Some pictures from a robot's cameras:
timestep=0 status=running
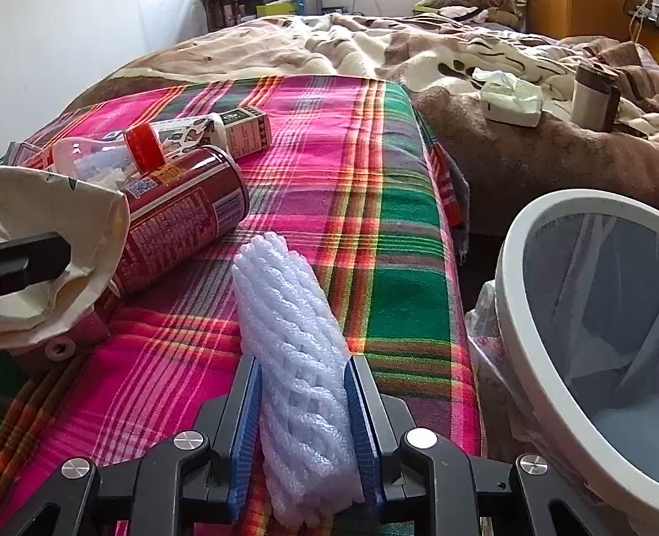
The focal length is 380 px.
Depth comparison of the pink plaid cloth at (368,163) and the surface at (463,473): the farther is the pink plaid cloth at (368,163).
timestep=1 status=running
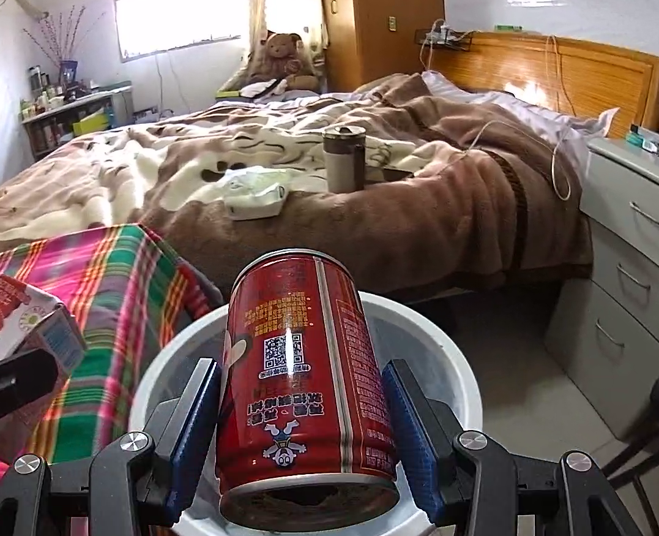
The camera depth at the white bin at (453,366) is 24.8 cm.
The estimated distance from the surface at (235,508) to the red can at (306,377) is 3.9 cm.
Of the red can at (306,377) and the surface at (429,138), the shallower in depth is the red can at (306,377).
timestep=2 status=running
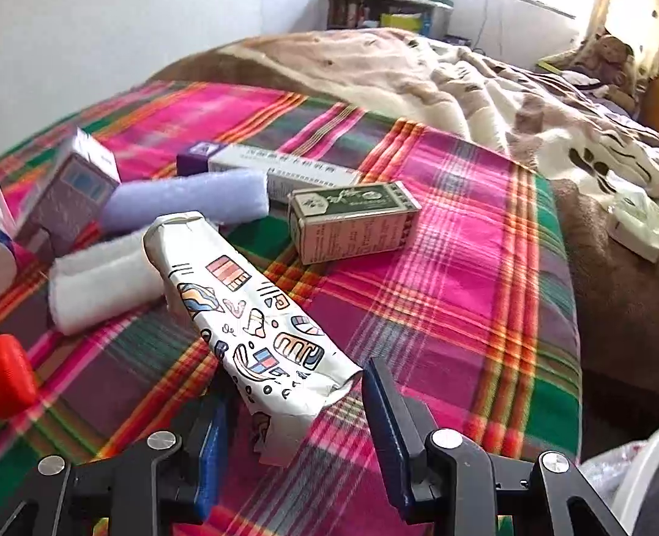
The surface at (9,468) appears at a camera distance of 9.9 cm.
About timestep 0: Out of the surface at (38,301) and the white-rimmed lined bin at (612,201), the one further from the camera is the white-rimmed lined bin at (612,201).
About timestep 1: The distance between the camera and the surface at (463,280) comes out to 71.4 cm.
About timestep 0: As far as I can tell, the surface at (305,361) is 11.0 cm from the camera.
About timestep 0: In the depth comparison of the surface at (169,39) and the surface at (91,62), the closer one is the surface at (91,62).
